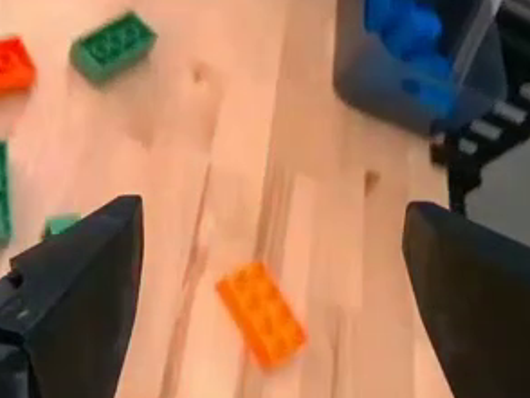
Which way would a fan aimed from the orange brick at column 273, row 332 at the green brick at column 116, row 45 push the air, right or left as seen by the camera?
Left
To crop this photo so the green brick at column 116, row 45 is cut out but the orange brick at column 273, row 332 stays in, which side should be trimmed: right or left?
Left
